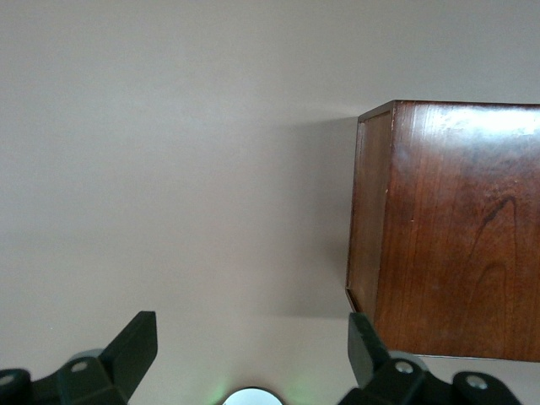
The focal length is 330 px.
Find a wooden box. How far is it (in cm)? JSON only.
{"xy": [456, 227], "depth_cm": 42.2}
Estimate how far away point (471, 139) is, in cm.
40.3
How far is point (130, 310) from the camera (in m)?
0.696
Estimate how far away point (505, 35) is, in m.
0.575
